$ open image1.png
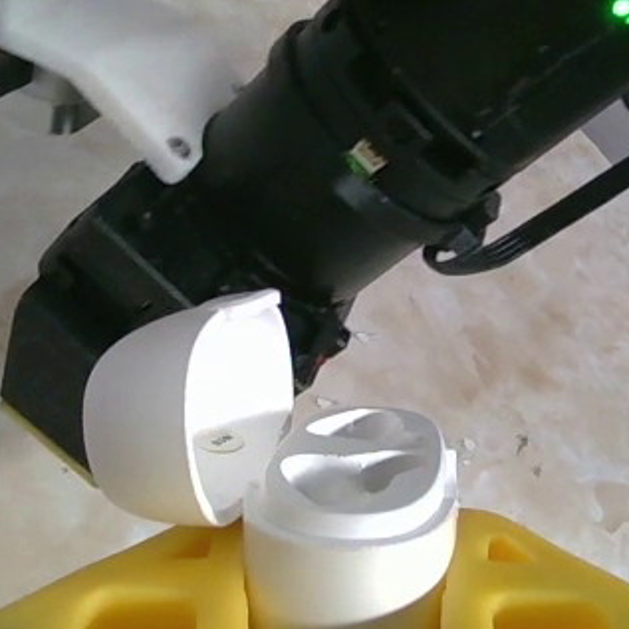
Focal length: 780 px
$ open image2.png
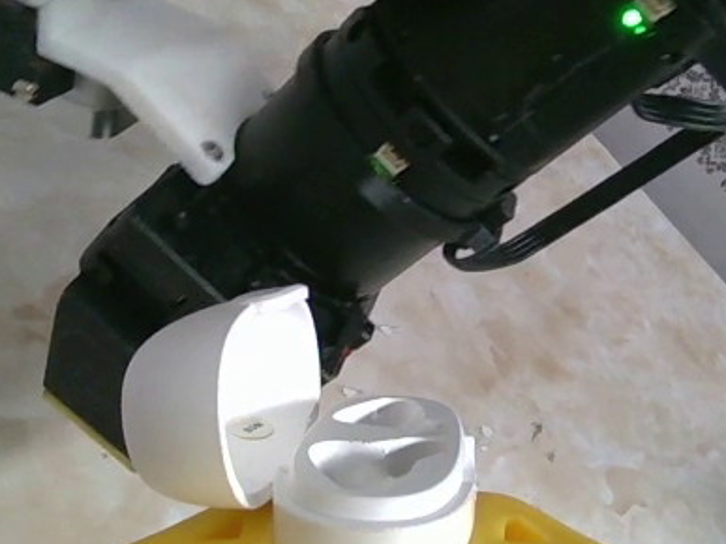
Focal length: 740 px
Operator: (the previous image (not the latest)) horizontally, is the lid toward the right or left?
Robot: left
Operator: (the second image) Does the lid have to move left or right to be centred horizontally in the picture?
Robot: right
